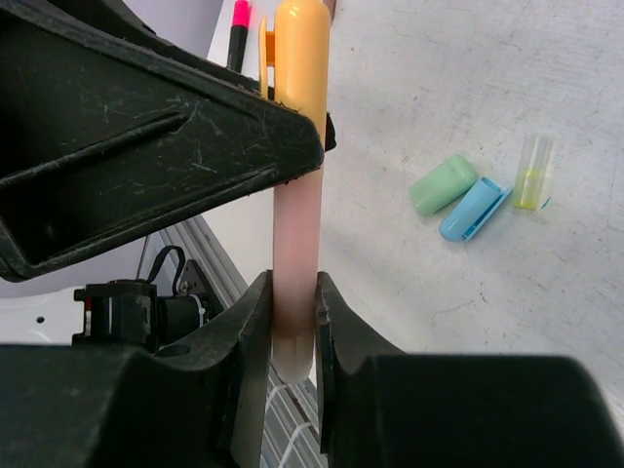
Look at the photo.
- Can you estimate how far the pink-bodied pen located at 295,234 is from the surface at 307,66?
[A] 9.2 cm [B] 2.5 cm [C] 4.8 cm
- [C] 4.8 cm
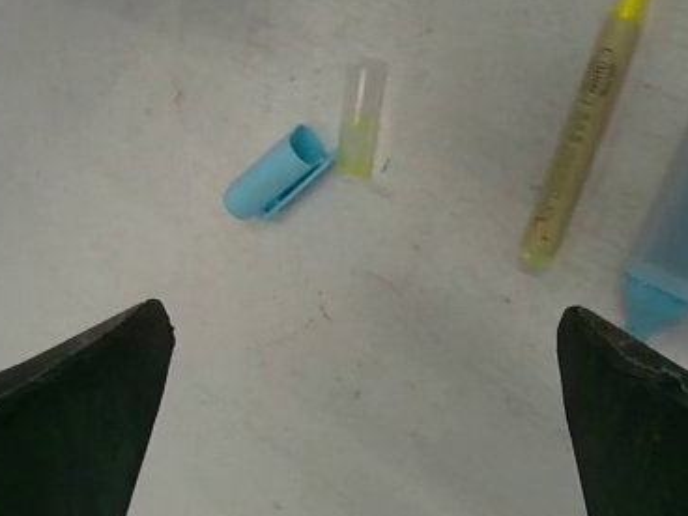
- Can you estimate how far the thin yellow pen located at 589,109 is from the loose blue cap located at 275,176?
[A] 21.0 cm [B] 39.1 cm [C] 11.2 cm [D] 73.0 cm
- [C] 11.2 cm
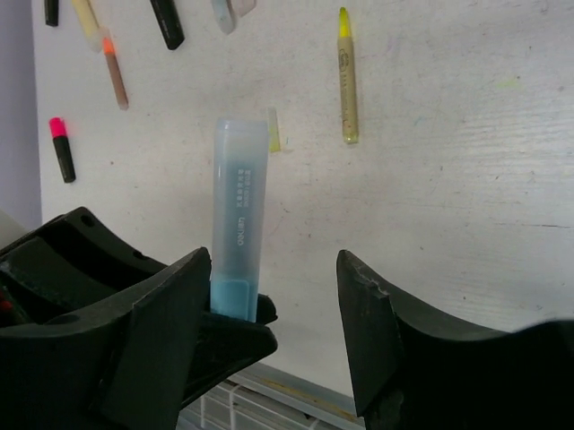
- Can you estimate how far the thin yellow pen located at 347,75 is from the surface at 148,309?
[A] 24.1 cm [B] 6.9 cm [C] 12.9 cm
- [A] 24.1 cm
